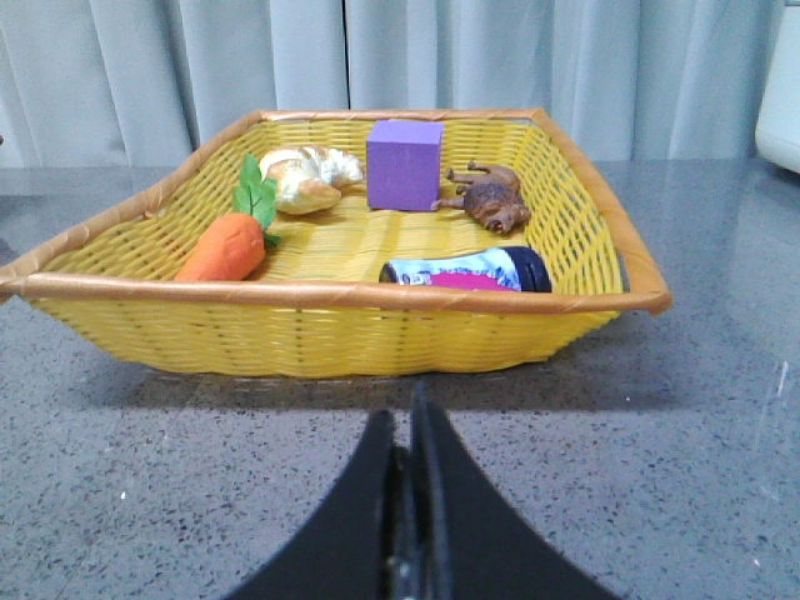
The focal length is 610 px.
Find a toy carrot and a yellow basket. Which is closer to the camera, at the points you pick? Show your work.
Toy carrot: pixel (229, 249), depth ~ 38.1 cm
Yellow basket: pixel (315, 315), depth ~ 25.4 cm
Comparison: 25.4 < 38.1
Closer: yellow basket
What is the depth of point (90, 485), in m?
0.244
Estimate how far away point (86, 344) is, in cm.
35.1
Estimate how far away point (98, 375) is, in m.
0.319
